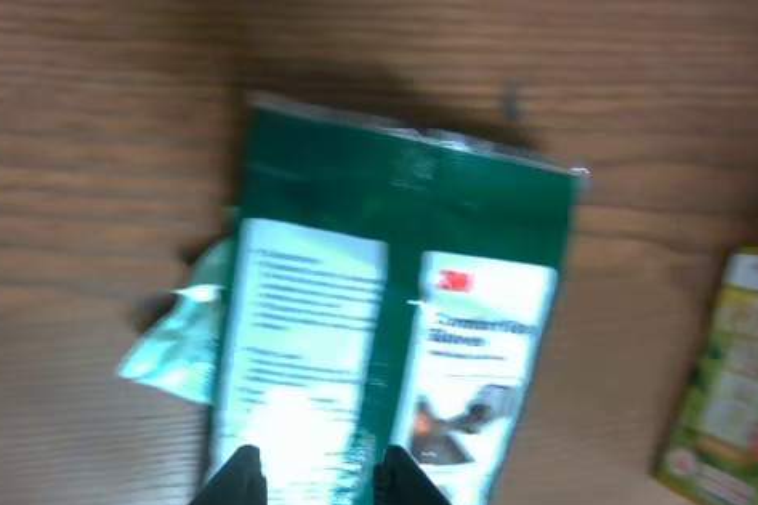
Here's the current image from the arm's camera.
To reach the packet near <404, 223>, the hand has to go right.
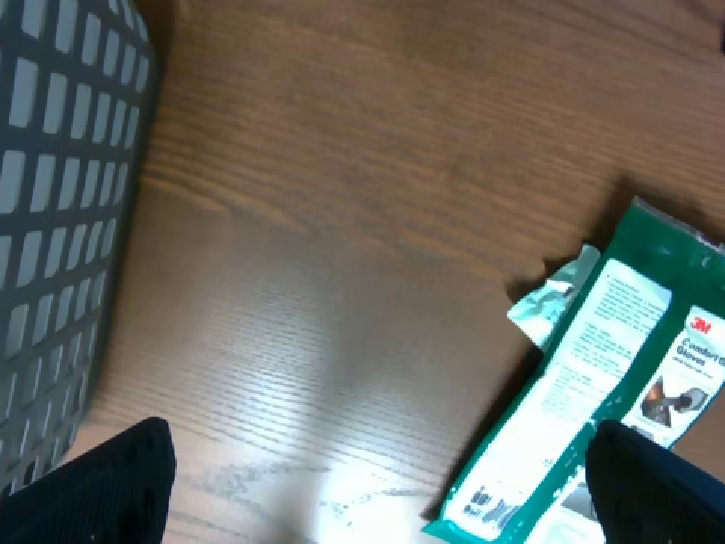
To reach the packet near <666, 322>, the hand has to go right.
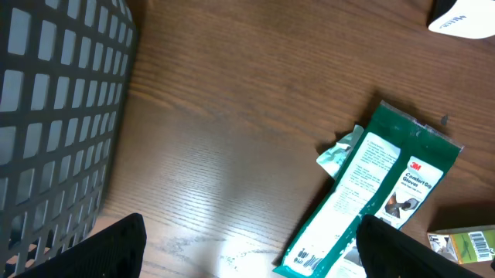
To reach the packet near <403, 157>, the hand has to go right.
